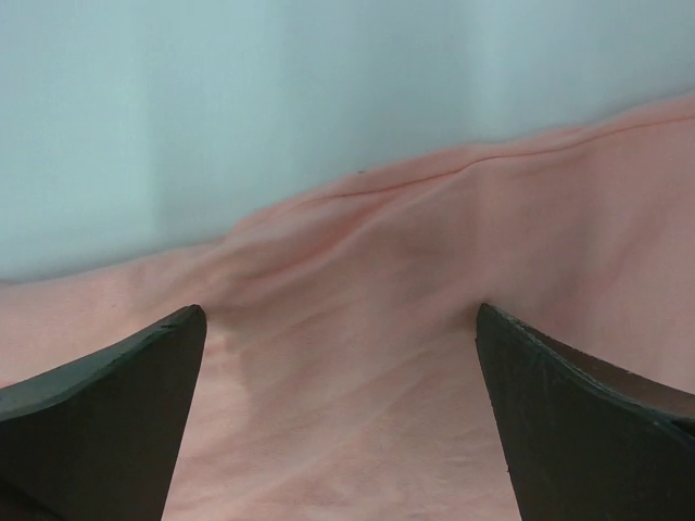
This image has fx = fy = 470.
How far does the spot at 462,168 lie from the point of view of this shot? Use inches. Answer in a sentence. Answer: From the lens, the spot at 462,168 is about 5.9 in away.
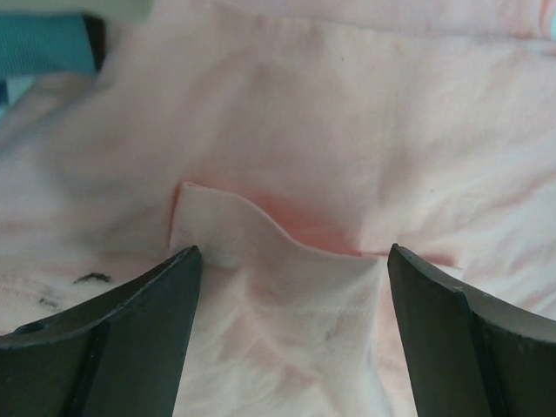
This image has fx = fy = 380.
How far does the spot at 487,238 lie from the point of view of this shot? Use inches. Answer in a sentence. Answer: From the lens, the spot at 487,238 is about 7.8 in away.
